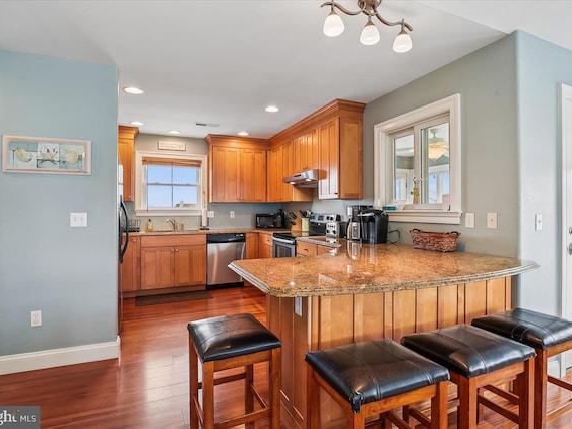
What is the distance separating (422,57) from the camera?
2.46 meters

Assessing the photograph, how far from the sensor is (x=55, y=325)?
2.57 metres

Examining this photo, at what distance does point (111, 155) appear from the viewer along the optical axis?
8.97 ft

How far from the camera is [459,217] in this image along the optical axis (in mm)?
2469

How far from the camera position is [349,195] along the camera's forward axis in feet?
11.8

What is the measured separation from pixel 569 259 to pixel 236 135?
449 centimetres

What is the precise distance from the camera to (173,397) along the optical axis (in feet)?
6.83

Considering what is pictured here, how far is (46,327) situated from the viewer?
8.38 ft

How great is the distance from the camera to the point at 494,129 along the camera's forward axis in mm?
2233

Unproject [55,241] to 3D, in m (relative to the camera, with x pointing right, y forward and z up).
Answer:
(-1.86, 2.59, -0.22)

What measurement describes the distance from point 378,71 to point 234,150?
311 centimetres

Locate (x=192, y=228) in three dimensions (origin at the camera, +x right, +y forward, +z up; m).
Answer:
(-1.60, 5.45, -0.24)

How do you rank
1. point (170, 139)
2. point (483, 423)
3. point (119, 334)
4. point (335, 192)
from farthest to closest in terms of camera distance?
point (170, 139)
point (335, 192)
point (119, 334)
point (483, 423)

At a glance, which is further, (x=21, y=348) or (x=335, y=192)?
(x=335, y=192)

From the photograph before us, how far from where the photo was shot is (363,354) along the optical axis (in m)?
1.28

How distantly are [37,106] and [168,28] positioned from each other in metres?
1.32

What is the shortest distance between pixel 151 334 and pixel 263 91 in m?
2.69

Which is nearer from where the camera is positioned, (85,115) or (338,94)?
(85,115)

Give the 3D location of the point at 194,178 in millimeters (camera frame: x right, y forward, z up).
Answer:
(-1595, 5547, 631)

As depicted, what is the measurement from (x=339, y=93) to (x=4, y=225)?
3.14 metres

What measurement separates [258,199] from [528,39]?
4.12 m

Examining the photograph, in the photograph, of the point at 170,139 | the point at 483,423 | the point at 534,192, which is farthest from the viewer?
the point at 170,139

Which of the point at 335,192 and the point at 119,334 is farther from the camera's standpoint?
the point at 335,192
